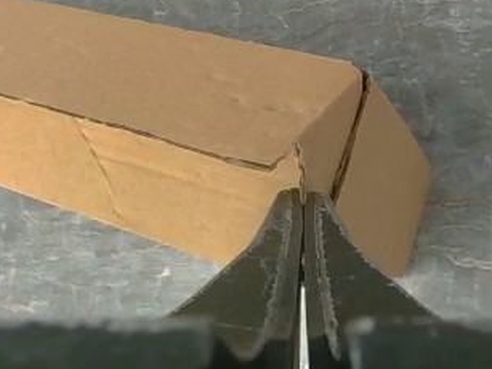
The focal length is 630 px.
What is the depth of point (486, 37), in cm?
34.5
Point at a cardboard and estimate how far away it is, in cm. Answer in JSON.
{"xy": [167, 133], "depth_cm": 15.5}
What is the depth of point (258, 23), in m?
0.39
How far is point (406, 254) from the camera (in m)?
0.32
